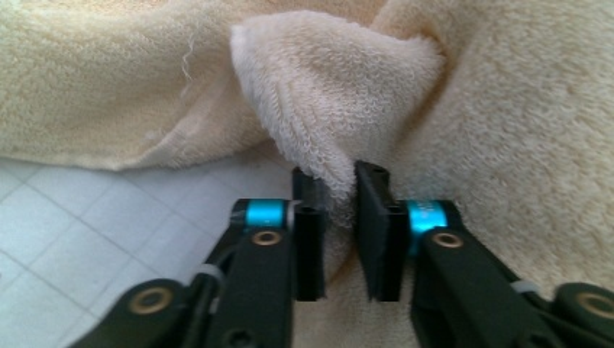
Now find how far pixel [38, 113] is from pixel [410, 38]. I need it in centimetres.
13.0
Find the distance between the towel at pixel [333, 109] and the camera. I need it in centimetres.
9.4
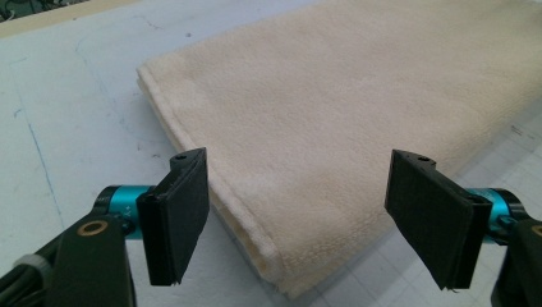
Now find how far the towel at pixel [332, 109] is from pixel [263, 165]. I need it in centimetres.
6.1
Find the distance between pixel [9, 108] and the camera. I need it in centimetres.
20.3
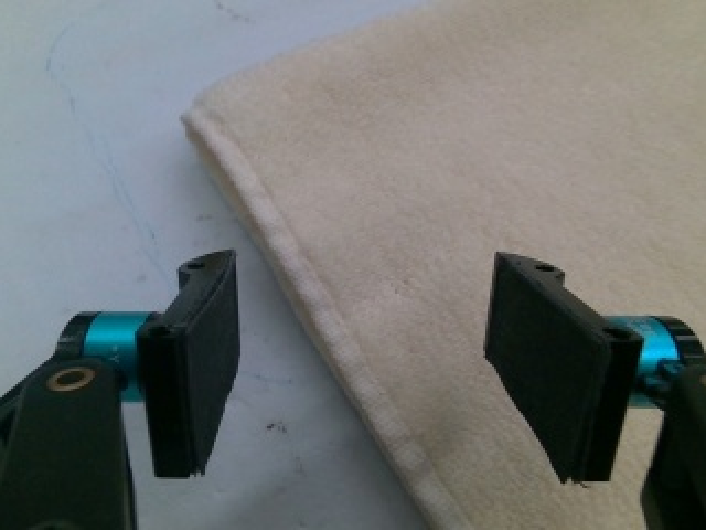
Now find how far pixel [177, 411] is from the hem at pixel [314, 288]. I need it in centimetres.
6.5
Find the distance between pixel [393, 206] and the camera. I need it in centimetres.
14.2
